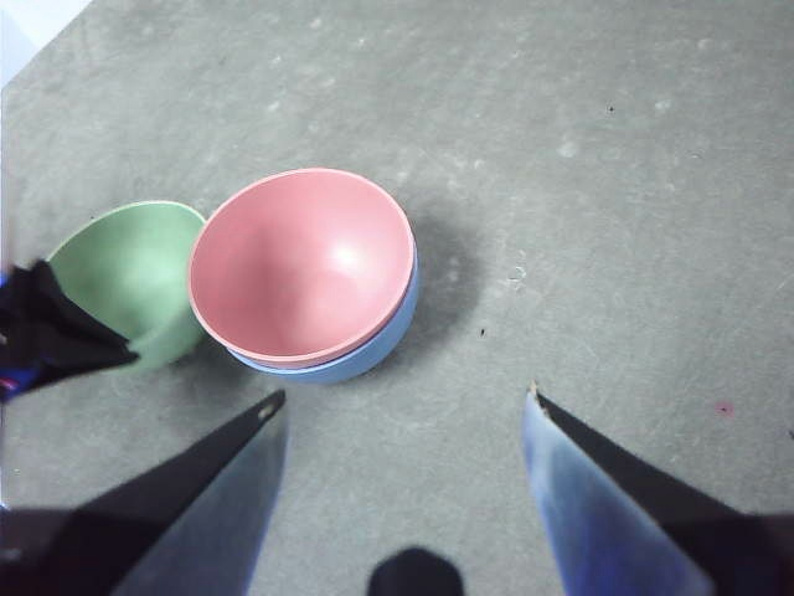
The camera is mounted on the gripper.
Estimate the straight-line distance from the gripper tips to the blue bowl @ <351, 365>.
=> 0.223 m
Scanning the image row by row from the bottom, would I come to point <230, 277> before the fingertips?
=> no
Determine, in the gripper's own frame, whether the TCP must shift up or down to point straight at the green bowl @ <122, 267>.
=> down
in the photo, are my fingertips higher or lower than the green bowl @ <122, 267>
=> lower
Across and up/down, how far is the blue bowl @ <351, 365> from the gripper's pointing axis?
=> left 0.034 m; down 0.096 m
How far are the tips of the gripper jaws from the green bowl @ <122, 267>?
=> 0.410 m
